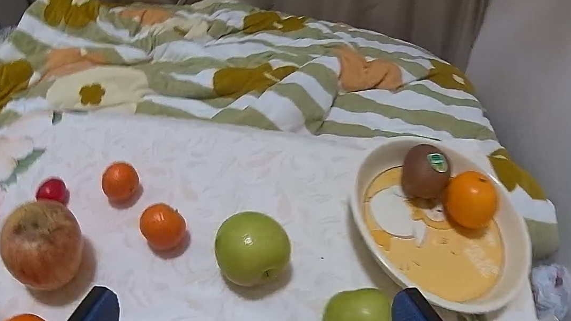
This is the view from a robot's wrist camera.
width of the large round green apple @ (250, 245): 5 cm
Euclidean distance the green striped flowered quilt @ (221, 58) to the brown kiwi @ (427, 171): 68 cm
